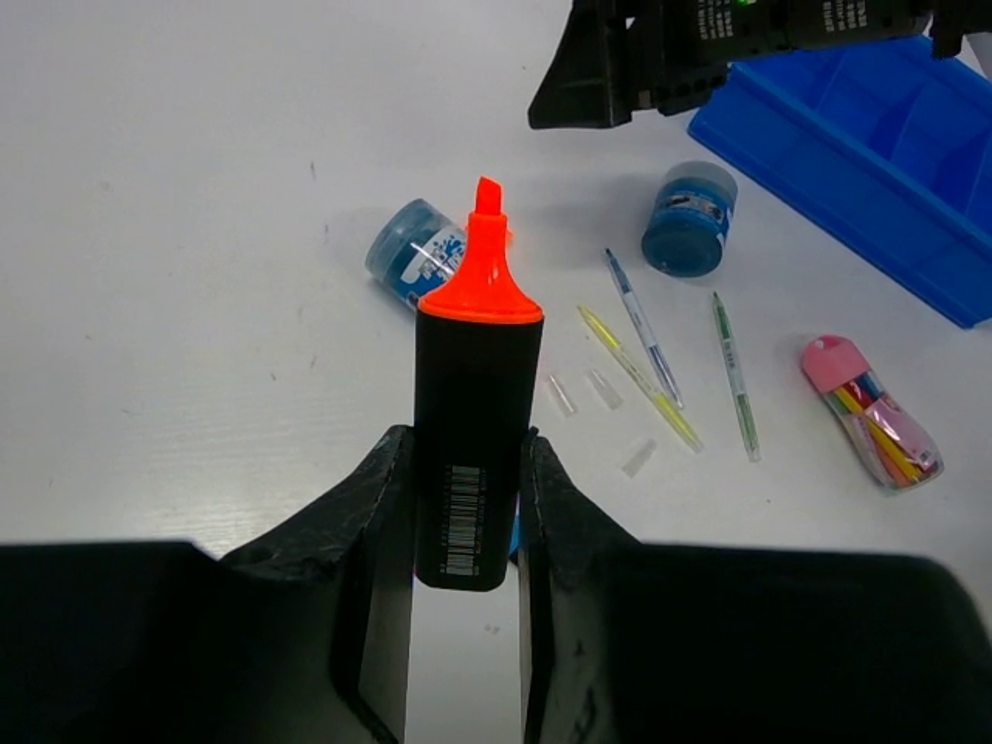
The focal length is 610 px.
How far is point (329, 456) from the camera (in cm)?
39.8
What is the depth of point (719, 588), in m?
0.033
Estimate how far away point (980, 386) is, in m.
0.559
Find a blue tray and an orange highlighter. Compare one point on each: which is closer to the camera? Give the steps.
Blue tray: at (856, 104), depth ≈ 63.8 cm
Orange highlighter: at (481, 326), depth ≈ 12.7 cm
Compare the depths: 12.7 < 63.8
Closer: orange highlighter
